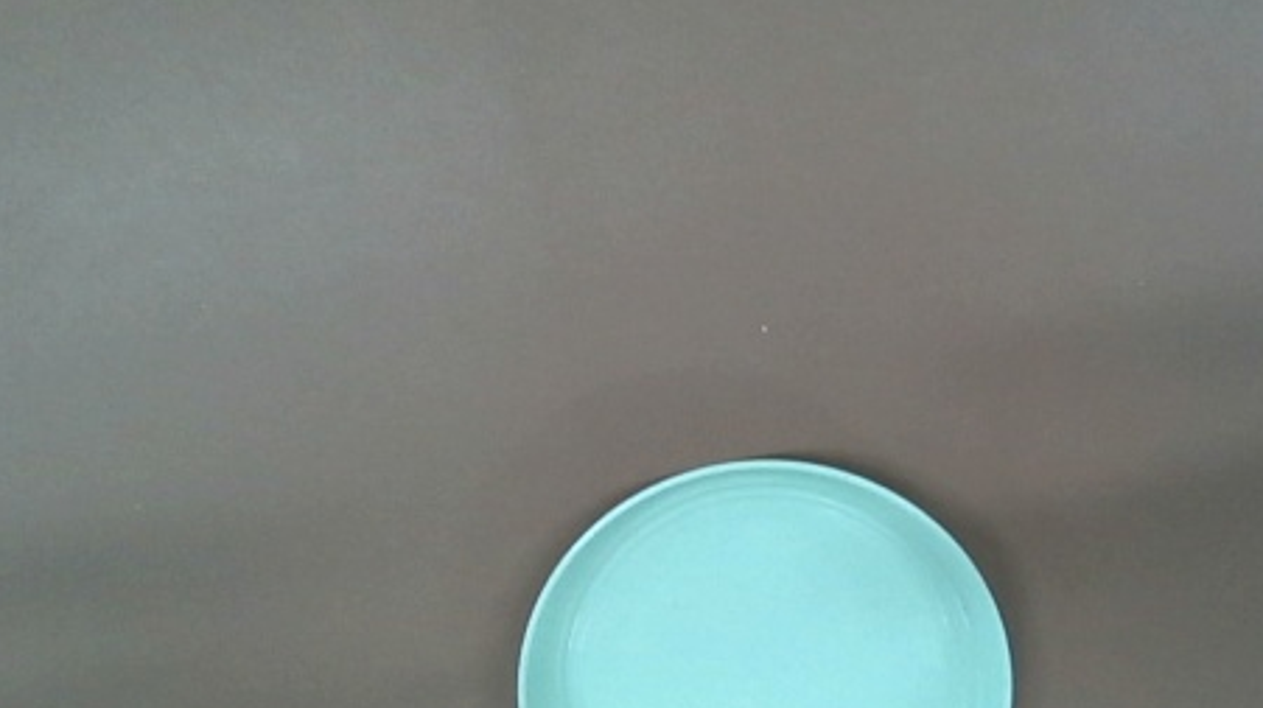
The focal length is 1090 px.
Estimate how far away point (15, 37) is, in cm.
39.9
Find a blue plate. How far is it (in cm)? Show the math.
Pixel: (763, 670)
Opposite edges: (519, 689), (1009, 689)
Apparent size = 1009 − 519 = 490 px
Physical size ≈ 19.8 cm
Depth = focal length × physical size / apparent size = 1090 × 19.8 / 490 = 44.0 cm
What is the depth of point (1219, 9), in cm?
39.9
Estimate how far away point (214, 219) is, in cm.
41.4
